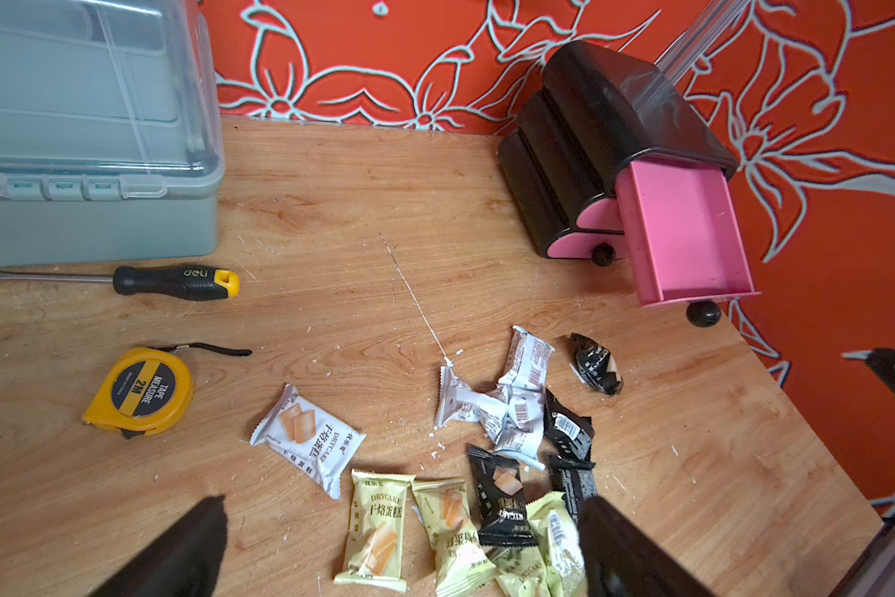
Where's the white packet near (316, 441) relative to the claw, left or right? For the white packet near (316, 441), it's left.
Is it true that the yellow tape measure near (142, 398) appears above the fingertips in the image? Yes.
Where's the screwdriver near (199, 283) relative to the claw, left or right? For the screwdriver near (199, 283), it's left.
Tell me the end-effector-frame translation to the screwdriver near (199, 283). Measured from the fingertips in the gripper frame, the screwdriver near (199, 283) lies 17.7 cm to the left, 3.7 cm down and 23.4 cm forward.
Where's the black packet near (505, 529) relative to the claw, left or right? For the black packet near (505, 529), it's right.
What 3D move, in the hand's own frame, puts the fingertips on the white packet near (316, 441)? The fingertips will meet the white packet near (316, 441) after a gripper-frame move of 6.7 cm to the left, 13.6 cm down and 15.5 cm forward.
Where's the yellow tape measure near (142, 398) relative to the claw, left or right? For the yellow tape measure near (142, 398), it's left.
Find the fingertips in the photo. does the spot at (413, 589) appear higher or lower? The spot at (413, 589) is lower in the photo.
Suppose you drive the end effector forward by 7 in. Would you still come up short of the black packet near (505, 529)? no
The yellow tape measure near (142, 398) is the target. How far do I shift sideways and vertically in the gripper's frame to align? Move 19.2 cm to the left and 8.9 cm down.
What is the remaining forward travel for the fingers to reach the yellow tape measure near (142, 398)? Roughly 14.9 cm ahead of the tips.
